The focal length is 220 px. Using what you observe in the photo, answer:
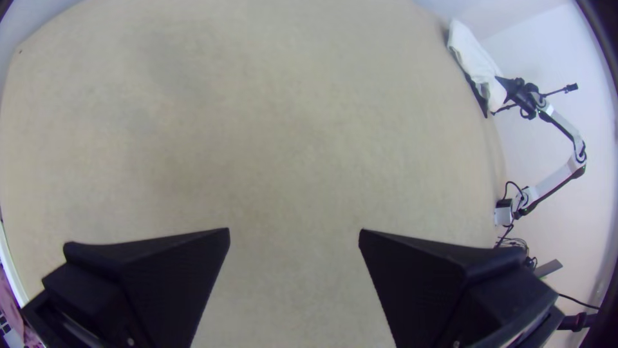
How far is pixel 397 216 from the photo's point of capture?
25.9cm

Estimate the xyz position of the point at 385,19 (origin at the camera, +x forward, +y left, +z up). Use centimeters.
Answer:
(33.4, -18.4, 31.8)

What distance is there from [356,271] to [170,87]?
0.883ft

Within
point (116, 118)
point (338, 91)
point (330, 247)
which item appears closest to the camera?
point (116, 118)

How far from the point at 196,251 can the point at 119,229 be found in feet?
0.427

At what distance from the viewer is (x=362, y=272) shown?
0.748 feet

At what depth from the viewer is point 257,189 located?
195mm

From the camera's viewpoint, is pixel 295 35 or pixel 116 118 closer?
pixel 116 118

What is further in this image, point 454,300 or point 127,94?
point 127,94

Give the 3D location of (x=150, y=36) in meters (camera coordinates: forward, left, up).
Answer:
(0.166, 0.154, 0.153)

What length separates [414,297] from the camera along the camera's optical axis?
0.196 feet

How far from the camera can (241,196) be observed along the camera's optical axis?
0.189 m

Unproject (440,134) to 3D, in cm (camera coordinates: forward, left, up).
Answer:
(33.6, -26.9, 8.0)

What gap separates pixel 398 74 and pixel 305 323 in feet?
1.233

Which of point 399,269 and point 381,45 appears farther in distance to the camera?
point 381,45

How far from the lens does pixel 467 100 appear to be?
44.2 centimetres

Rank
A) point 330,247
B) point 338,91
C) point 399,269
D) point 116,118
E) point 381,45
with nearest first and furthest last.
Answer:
point 399,269 → point 116,118 → point 330,247 → point 338,91 → point 381,45

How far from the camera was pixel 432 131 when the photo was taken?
32.3 cm

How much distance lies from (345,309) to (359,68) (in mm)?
306

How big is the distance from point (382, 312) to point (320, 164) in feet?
0.684

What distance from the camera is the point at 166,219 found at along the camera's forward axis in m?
0.161

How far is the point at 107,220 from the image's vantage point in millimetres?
138

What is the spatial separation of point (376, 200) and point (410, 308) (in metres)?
0.197
